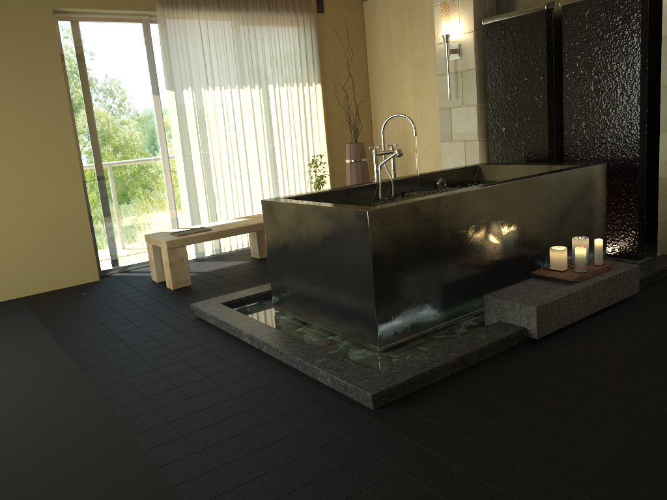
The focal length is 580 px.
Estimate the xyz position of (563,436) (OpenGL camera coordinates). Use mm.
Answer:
(828, -703, -2077)

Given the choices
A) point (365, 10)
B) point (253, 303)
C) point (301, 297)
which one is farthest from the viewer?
point (365, 10)

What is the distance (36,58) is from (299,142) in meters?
2.59

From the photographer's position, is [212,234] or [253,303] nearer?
[253,303]

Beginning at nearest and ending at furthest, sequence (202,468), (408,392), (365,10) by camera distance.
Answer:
(202,468), (408,392), (365,10)

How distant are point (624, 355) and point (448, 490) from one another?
134cm

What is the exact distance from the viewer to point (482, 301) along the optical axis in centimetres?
335

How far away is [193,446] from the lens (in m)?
2.24

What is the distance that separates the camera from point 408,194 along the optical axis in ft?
13.5

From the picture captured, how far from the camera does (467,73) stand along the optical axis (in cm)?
512

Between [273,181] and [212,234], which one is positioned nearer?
[212,234]

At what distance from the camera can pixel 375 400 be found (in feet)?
7.85

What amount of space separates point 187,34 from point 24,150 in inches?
70.1

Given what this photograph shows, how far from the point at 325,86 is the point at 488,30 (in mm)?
2034

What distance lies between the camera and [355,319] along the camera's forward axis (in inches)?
120

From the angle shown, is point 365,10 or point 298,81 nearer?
point 298,81

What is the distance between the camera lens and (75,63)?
16.5 ft

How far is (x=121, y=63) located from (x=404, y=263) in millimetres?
3665

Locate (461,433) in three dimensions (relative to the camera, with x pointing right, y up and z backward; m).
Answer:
(0.48, -0.72, -2.16)

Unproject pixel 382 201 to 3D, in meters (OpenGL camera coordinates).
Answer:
(0.33, 0.27, -3.88)

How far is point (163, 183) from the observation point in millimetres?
5587

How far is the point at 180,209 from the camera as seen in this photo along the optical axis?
226 inches

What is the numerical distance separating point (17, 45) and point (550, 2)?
4.20 m
